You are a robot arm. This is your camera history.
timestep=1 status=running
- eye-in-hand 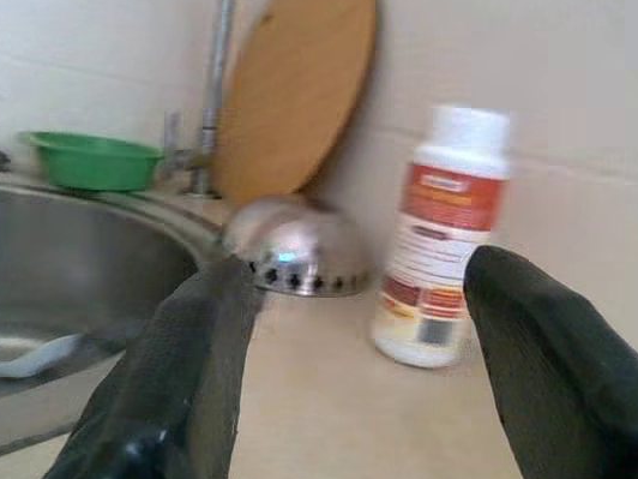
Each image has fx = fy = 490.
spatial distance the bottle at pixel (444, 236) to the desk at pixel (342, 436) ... 10.4 centimetres.
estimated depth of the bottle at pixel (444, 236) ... 23.7 centimetres.
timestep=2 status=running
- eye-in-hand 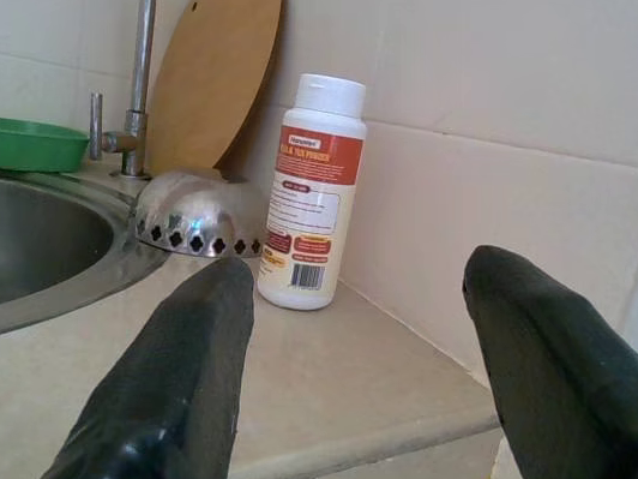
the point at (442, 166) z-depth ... 28.9 centimetres.
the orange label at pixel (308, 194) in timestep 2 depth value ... 28.0 centimetres.
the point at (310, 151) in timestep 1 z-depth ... 44.0 centimetres.
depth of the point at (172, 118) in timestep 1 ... 51.3 centimetres.
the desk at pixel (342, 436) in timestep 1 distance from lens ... 19.7 centimetres.
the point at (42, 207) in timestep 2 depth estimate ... 49.0 centimetres.
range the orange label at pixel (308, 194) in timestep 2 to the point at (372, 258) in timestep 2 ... 7.9 centimetres.
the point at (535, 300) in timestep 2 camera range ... 7.5 centimetres.
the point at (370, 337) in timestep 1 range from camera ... 29.0 centimetres.
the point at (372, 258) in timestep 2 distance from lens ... 33.5 centimetres.
